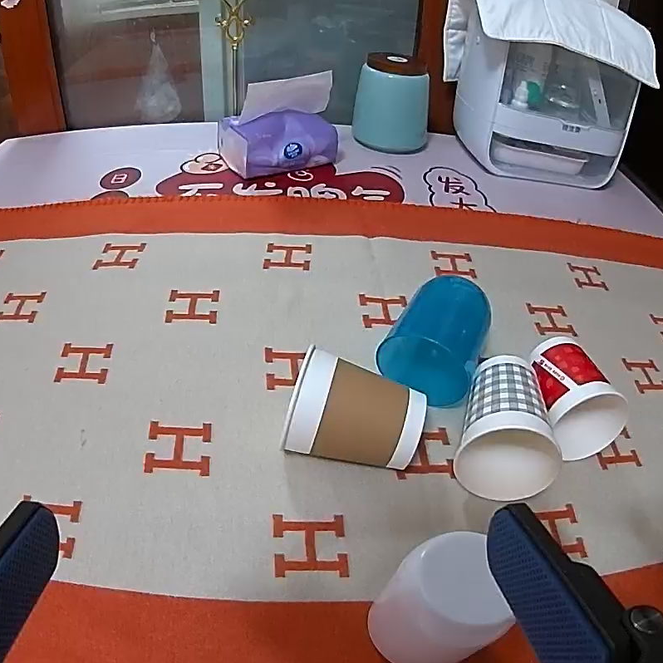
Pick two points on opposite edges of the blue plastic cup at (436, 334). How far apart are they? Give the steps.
True span ≈ 6.6 cm
Edge pixels: (403, 312), (478, 362)
Span in the image = sqrt((478 - 403)^2 + (362 - 312)^2) = 90 px
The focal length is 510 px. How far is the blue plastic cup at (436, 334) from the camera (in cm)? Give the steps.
Distance from the camera = focal length * true span / span in the image = 510 * 6.6 / 90 = 37.4 cm
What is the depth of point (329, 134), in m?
0.610
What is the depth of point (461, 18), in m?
0.585
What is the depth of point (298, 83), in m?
0.548
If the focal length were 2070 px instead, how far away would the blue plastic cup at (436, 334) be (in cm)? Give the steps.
Distance from the camera = focal length * true span / span in the image = 2070 * 6.6 / 90 = 151.8 cm
